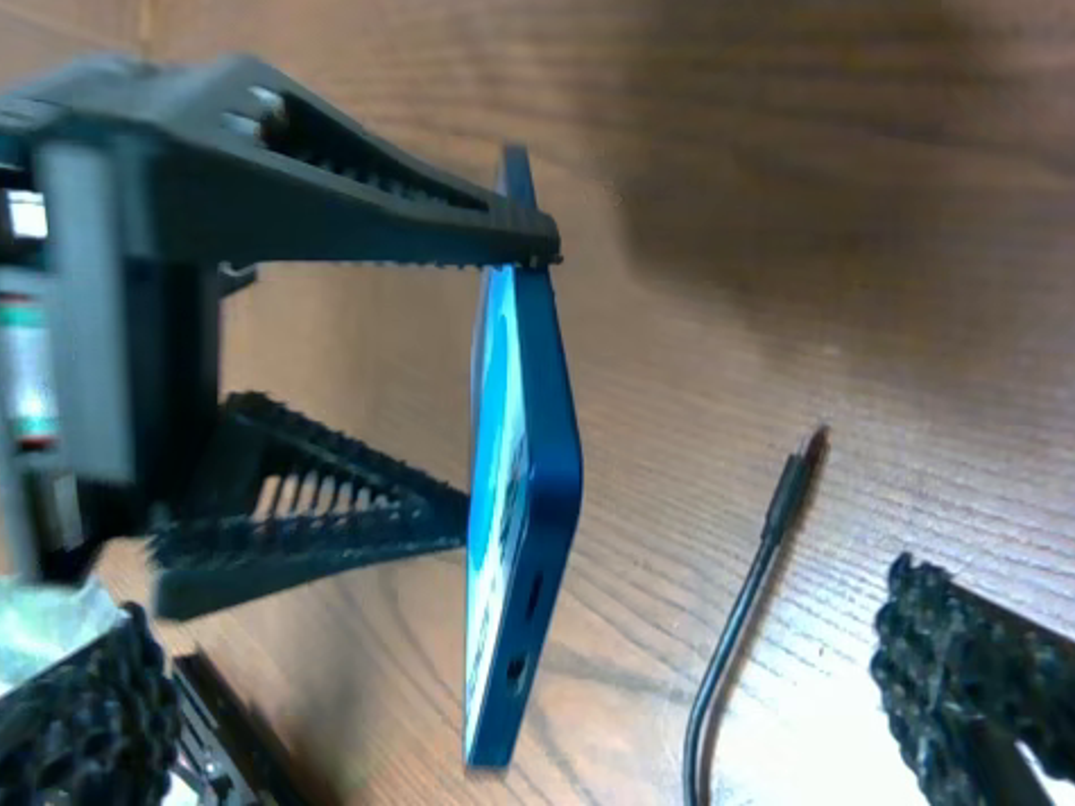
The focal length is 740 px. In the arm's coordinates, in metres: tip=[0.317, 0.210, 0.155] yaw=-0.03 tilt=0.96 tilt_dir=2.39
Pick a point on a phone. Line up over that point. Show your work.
Phone: at (523, 417)
Spot straight below the gripper: (564, 652)
Gap right in the picture ≈ -0.001 m
Gap up in the picture ≈ 0.033 m
Picture right, in the arm's axes = (cos(yaw), sin(yaw)) = (cos(-0.03), sin(-0.03)) = (1.000, -0.030)
Picture up, in the arm's axes = (-sin(yaw), cos(yaw)) = (0.030, 1.000)
Move = gap right · picture right + gap up · picture up = -0.001 · (1.000, -0.030) + 0.033 · (0.030, 1.000) = (0.000, 0.033) m
New position = tip + move = (0.317, 0.210) + (0.000, 0.033) = (0.317, 0.243) m
Distance to move = √(0.000² + 0.033²) = 0.033 m
Lined up to begin with (within 0.02 m)? 0.033 ≥ 0.02, so no
